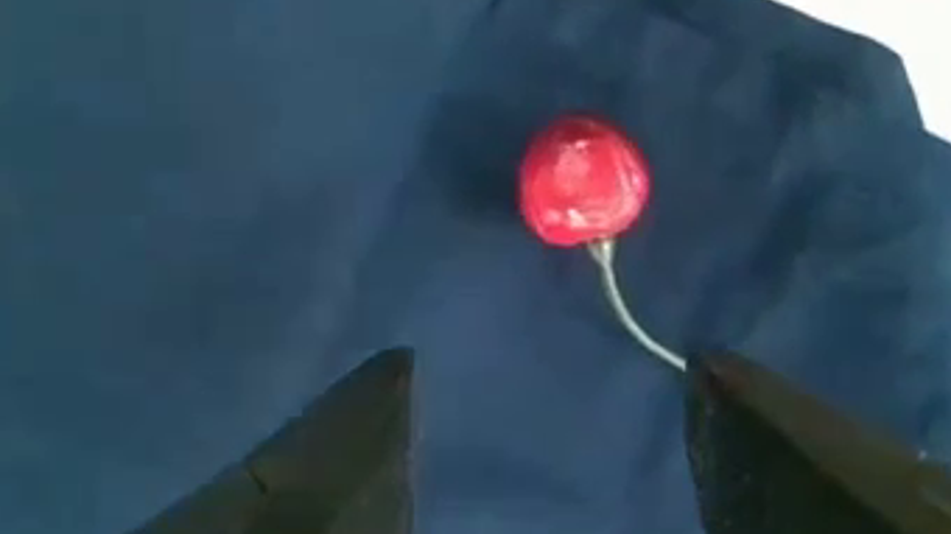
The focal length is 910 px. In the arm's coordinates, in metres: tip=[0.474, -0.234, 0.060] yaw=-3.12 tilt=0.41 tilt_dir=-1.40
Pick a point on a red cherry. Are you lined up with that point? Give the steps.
Red cherry: at (585, 180)
Going straight down, the gripper lands at: (555, 340)
Gap right in the picture ≈ 0.005 m
Gap up in the picture ≈ 0.027 m
Picture right, in the arm's axes = (cos(yaw), sin(yaw)) = (cos(-3.12), sin(-3.12)) = (-1.000, -0.022)
Picture up, in the arm's axes = (-sin(yaw), cos(yaw)) = (0.022, -1.000)
Move = gap right × picture right + gap up × picture up = 0.005 × (-1.000, -0.022) + 0.027 × (0.022, -1.000) = (-0.004, -0.027) m
New position = tip + move = (0.474, -0.234) + (-0.004, -0.027) = (0.470, -0.261) m
Length of the move = √((-0.004)² + (-0.027)²) = 0.027 m
Lined up (within 0.02 m)? 0.027 ≥ 0.02, so no
